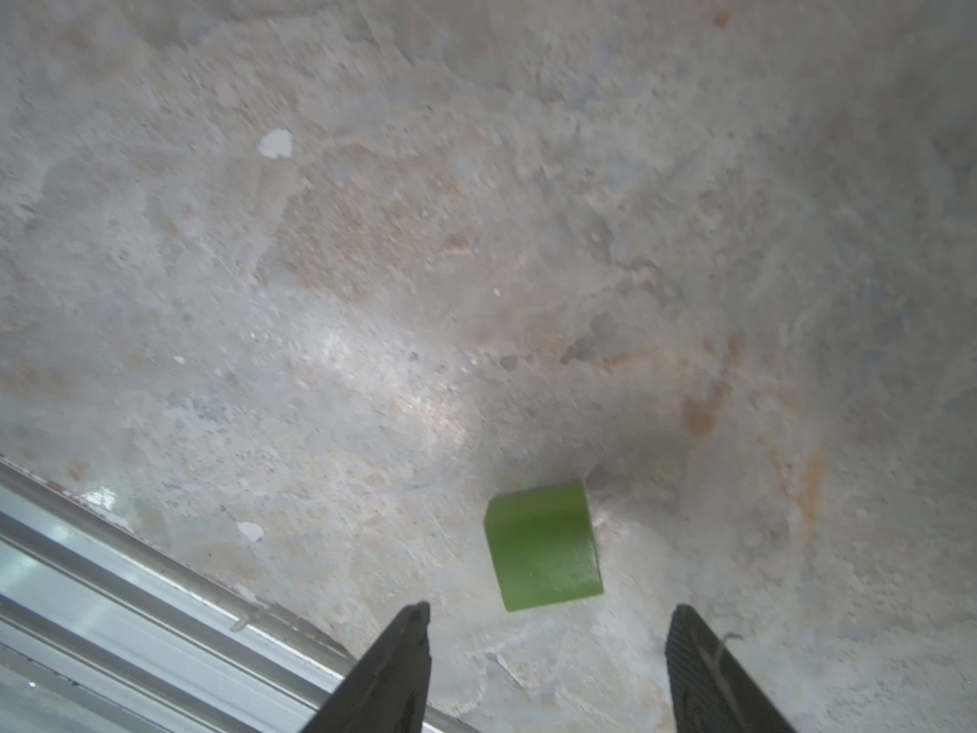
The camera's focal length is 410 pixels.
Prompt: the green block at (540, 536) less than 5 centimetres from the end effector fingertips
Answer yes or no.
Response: Yes.

